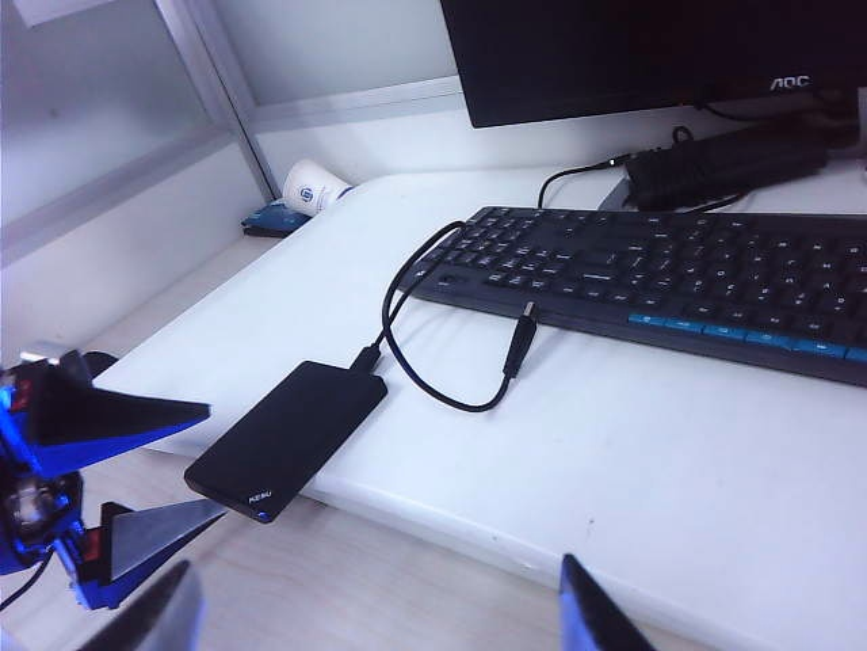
Prompt: Would rotating the camera to the right push the black keyboard seen at <763, 290> further from the centre of view?
Response: No

Prompt: Would the white platform seen at <702, 482> have to move leftward in the picture to reach its centre?
Response: Yes

Prompt: To give the white platform seen at <702, 482> more sideways clearance from the portable hard drive seen at <258, 467>, which way should the white platform seen at <702, 482> be slid in the image, right or left?
Response: Right

Prompt: From the viewpoint of someone looking out from the camera, is the portable hard drive seen at <258, 467> on their left or right?
Response: Left

